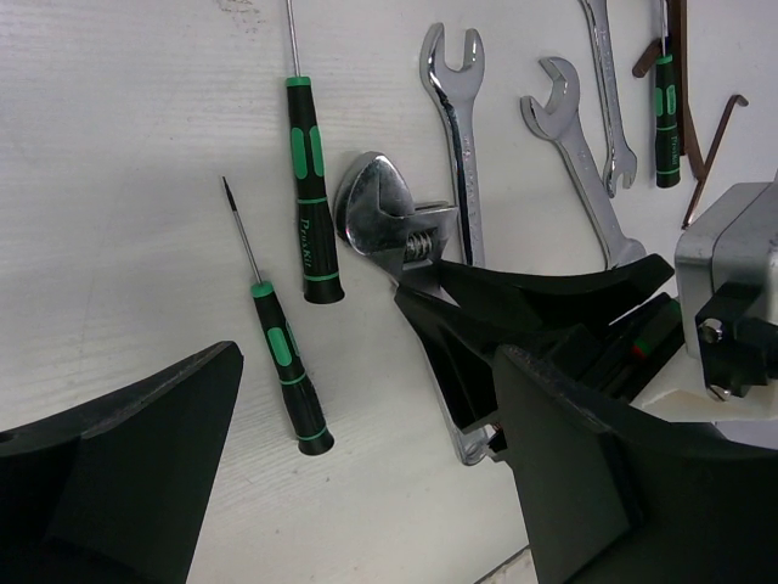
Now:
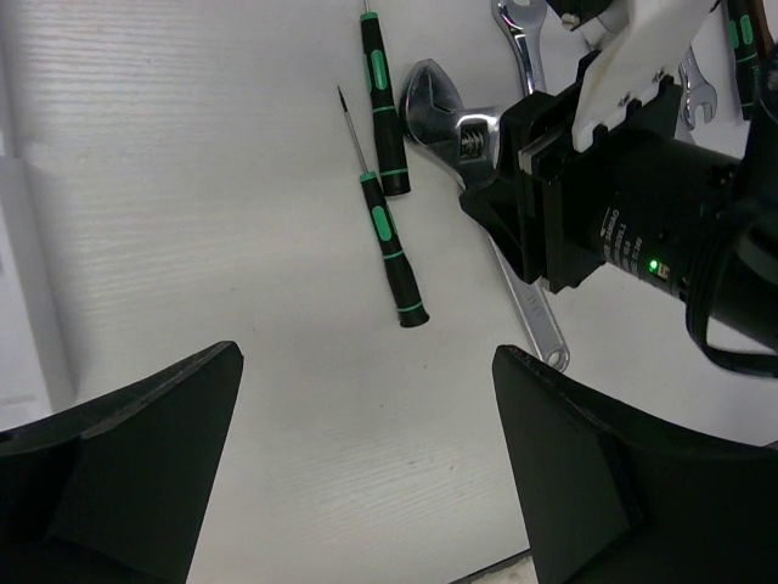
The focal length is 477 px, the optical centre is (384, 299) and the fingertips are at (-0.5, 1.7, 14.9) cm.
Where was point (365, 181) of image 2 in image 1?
[258, 298]
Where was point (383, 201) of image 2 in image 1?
[283, 320]
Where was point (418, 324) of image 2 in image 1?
[322, 451]
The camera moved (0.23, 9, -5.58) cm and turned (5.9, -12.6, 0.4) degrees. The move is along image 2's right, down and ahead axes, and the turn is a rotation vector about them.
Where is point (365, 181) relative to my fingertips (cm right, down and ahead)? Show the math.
Same point in image 1: (258, 298)
Lens distortion: small
Without the rotation = (258, 298) rotated by (-5.9, 12.6, -0.4) degrees = (366, 347)
Shift in y = 347 − 181 = 166 px
Pixels from centre = 347 − 299 = 48 px
Depth = (focal length × move down − pixels from centre × move ahead) / shift = (477 × 9 − 48 × (-5.58)) / 166 = (4293 − (-267.84)) / 166 = 4560.84 / 166 = 27.5 cm
Right of the camera = (x − centre x) × depth / focal length = (365 − 384) × 27.5 / 477 = -1.1 cm
Down from the camera = (y − centre y) × depth / focal length = (181 − 299) × 27.5 / 477 = -6.8 cm
Offset = (right, down, depth) − fingertips = (-1.1, -6.8, 27.5) − (-0.5, 1.7, 14.9) = (-0.6, -8.5, 12.6) cm
Between the fingers? no
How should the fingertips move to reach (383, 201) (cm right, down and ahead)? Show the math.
Same point in image 1: (283, 320)
Lens distortion: small
Without the rotation = (283, 320) rotated by (-5.9, 12.6, -0.4) degrees = (389, 369)
Shift in y = 369 − 201 = 168 px
Pixels from centre = 369 − 299 = 70 px
Depth = (focal length × move down − pixels from centre × move ahead) / shift = (477 × 9 − 70 × (-5.58)) / 168 = (4293 − (-390.6)) / 168 = 4683.6 / 168 = 27.9 cm
Right of the camera = (x − centre x) × depth / focal length = (383 − 384) × 27.9 / 477 = -0.1 cm
Down from the camera = (y − centre y) × depth / focal length = (201 − 299) × 27.9 / 477 = -5.7 cm
Offset = (right, down, depth) − fingertips = (-0.1, -5.7, 27.9) − (-0.5, 1.7, 14.9) = (0.4, -7.4, 13.0) cm
Between the fingers? no
